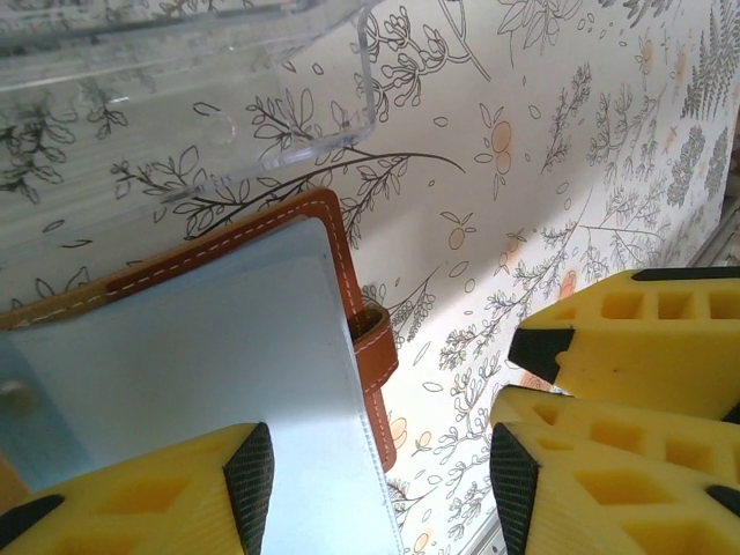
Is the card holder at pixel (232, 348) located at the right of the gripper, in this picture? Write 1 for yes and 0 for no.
0

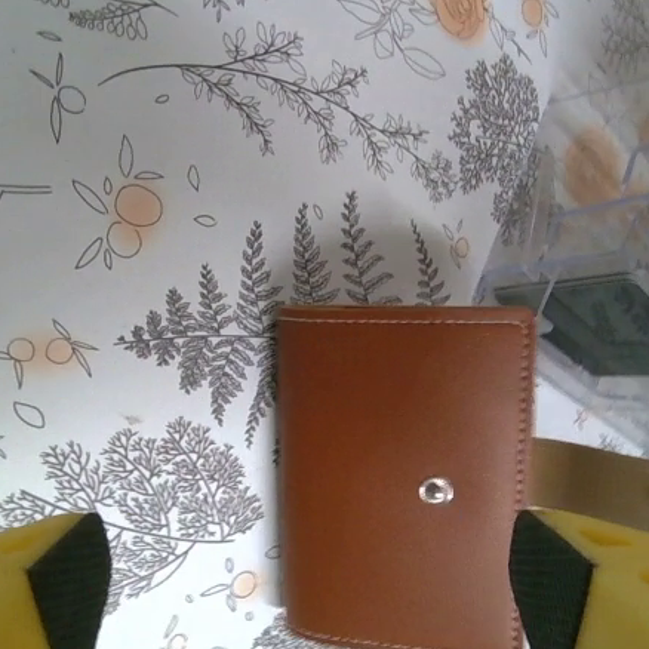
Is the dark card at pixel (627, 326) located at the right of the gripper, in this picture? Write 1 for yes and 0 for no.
1

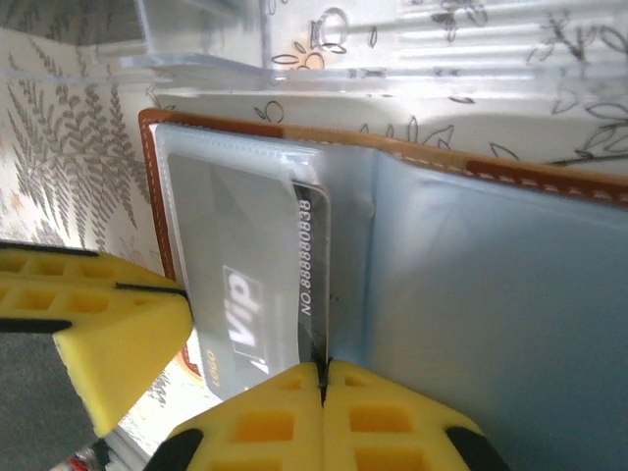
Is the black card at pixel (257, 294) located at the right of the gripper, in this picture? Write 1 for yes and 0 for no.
0

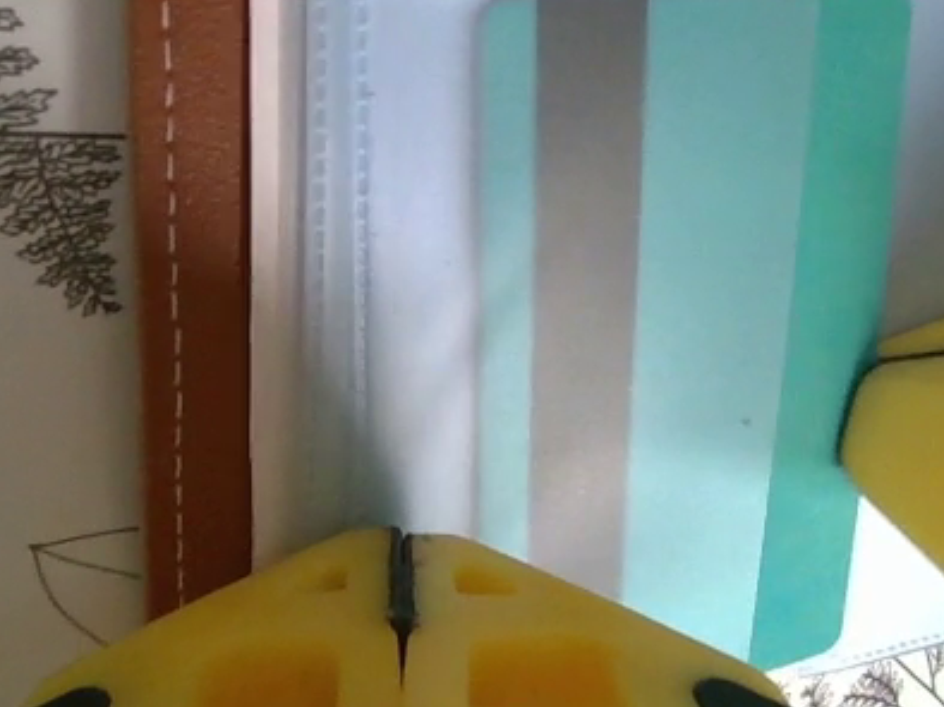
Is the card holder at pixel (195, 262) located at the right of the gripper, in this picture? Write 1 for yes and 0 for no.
0

